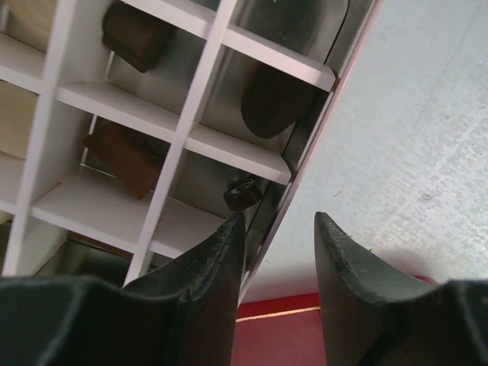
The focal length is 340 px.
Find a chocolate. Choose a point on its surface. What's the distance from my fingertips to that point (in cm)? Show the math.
Where the fingertips would meet: pixel (278, 218), depth ≈ 14.9 cm
Chocolate: pixel (272, 98), depth ≈ 14.4 cm
Ahead = object depth − fingertip depth = 14.4 − 14.9 = -0.5 cm
Right of the fingertips ≈ -0.2 cm
Down from the fingertips ≈ -5.1 cm
Total distance = √(ahead² + right² + down²) = √((-0.5)² + (-0.2)² + (-5.1)²) = 5.1 cm
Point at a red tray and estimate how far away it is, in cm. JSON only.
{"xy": [279, 338], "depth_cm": 21.1}
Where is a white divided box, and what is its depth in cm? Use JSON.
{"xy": [197, 75], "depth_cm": 11.9}
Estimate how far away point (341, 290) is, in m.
0.081
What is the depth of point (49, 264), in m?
0.169
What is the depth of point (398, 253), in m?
0.210
